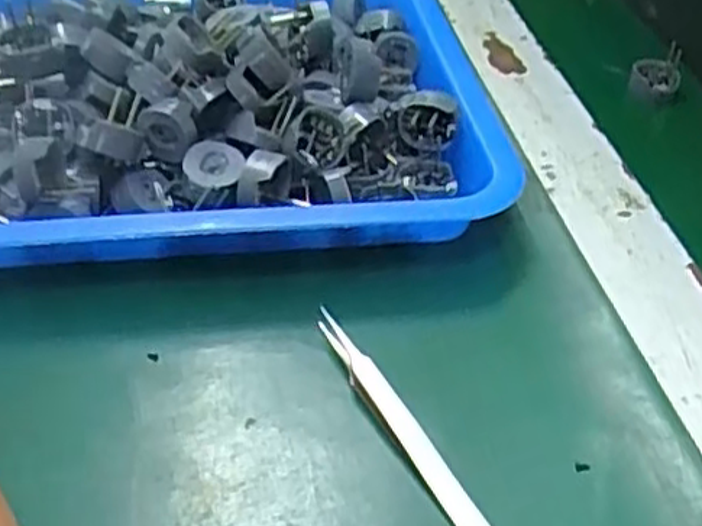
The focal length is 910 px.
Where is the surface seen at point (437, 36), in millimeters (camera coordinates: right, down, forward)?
(47, -122, 494)

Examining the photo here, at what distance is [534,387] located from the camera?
0.34 metres

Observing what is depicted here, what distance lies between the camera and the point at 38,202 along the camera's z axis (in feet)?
1.23

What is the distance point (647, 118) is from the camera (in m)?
0.56

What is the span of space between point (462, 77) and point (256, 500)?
24.5 centimetres

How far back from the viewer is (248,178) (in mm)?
379

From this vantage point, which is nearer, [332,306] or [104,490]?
[104,490]

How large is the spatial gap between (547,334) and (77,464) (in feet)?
0.59

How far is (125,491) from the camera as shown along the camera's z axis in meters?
0.30

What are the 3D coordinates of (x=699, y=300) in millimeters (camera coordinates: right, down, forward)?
(145, 16, 383)

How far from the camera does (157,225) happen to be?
364 mm

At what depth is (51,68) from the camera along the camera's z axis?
0.42 m

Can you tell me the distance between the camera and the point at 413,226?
383 millimetres

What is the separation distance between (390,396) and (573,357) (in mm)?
78

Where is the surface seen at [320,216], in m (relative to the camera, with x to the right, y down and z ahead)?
(-0.012, -0.019, 0.370)

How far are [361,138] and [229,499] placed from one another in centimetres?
18.3

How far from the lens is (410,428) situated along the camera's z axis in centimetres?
30.9

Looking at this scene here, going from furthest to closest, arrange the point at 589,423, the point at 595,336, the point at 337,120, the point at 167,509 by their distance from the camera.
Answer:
the point at 337,120
the point at 595,336
the point at 589,423
the point at 167,509

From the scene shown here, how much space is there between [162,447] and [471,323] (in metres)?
0.13

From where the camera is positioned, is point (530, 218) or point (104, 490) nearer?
point (104, 490)

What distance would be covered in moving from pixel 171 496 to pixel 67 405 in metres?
0.06

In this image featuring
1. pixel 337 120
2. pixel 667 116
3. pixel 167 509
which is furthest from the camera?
pixel 667 116

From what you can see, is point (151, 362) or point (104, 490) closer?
point (104, 490)
